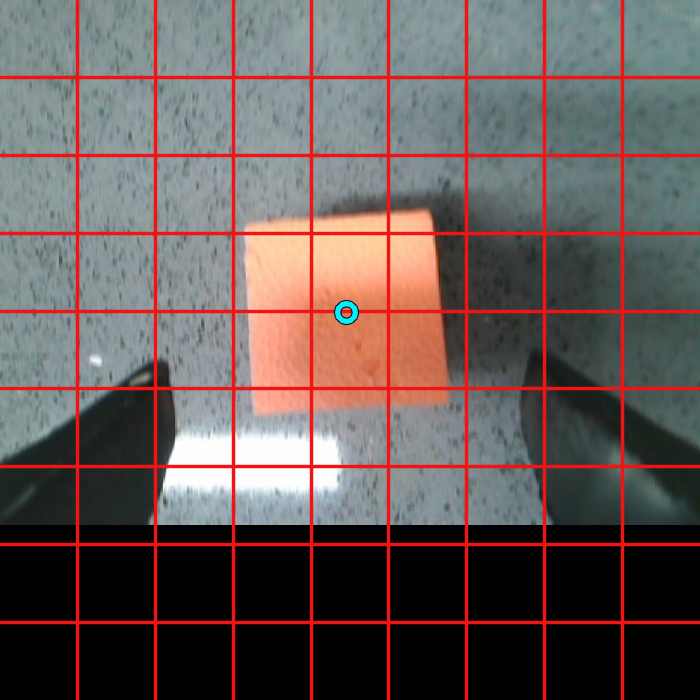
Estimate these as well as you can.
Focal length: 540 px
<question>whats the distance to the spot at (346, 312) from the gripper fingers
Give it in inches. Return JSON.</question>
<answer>{"result_in": 2.1}</answer>
